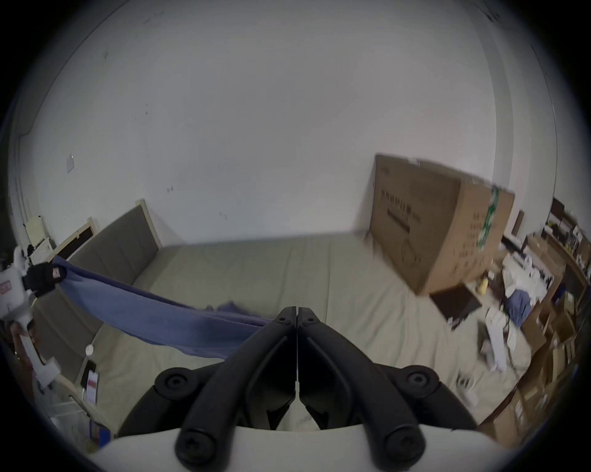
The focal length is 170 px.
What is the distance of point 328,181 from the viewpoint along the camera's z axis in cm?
94.6

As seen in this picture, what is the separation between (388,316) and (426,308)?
17.9cm

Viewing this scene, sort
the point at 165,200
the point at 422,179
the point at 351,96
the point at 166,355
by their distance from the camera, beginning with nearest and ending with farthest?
the point at 166,355 → the point at 422,179 → the point at 351,96 → the point at 165,200

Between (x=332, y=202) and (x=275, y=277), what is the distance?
1.811 ft

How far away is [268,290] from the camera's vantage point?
69.1 centimetres

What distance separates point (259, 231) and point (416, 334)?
972mm

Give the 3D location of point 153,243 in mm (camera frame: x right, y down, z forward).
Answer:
(-1011, 50, 991)

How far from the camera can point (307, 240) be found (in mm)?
1027

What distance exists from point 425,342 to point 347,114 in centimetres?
107.0

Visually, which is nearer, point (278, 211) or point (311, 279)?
point (311, 279)

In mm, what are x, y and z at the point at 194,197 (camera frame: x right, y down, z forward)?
(-618, -239, 943)

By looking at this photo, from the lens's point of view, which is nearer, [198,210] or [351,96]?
[351,96]

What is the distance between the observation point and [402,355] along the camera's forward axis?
0.389m

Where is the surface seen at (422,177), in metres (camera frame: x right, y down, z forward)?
(0.482, -0.224, 0.525)

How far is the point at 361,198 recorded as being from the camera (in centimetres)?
100.4

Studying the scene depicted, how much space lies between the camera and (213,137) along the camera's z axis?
0.784 m

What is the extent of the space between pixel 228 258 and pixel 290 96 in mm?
919

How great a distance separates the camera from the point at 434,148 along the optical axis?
32.37 inches

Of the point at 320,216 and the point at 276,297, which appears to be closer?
the point at 276,297

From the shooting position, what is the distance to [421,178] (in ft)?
1.741

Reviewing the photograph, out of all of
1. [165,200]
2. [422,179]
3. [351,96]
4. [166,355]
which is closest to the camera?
[166,355]

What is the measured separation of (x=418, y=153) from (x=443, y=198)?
25.62 inches

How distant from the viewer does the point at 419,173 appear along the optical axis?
53.9cm
